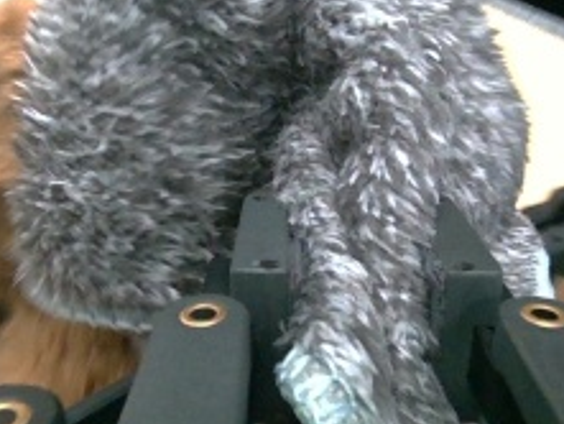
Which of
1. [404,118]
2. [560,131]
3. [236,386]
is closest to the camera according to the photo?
[236,386]

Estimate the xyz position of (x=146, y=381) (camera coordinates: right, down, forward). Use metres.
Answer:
(-0.016, 0.020, 0.064)

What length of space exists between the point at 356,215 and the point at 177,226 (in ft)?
0.145

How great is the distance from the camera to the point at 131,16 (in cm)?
11.4

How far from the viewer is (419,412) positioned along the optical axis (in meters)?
0.080

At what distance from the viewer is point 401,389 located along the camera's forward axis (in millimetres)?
81

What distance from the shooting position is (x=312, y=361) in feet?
0.249

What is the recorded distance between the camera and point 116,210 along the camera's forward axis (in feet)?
0.377

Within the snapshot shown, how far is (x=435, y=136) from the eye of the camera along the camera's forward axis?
101mm

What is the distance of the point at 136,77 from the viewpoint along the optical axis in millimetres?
115

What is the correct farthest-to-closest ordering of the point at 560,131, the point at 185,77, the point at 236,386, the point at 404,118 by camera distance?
the point at 560,131
the point at 185,77
the point at 404,118
the point at 236,386

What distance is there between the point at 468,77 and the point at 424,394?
65mm

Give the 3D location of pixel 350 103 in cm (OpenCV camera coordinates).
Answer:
(1.2, -1.9, 9.9)

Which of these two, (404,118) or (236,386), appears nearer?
(236,386)

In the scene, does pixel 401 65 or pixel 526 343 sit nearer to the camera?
pixel 526 343

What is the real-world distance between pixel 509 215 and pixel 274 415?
0.064 metres

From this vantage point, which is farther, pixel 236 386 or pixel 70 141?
pixel 70 141

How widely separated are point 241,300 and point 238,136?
1.99 inches

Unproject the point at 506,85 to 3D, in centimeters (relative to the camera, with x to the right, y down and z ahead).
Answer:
(4.8, -2.7, 11.7)

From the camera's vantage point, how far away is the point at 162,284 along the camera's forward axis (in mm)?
118

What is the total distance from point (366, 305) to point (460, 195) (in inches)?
1.39

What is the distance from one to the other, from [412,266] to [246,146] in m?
0.051

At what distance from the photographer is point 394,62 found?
3.93 inches
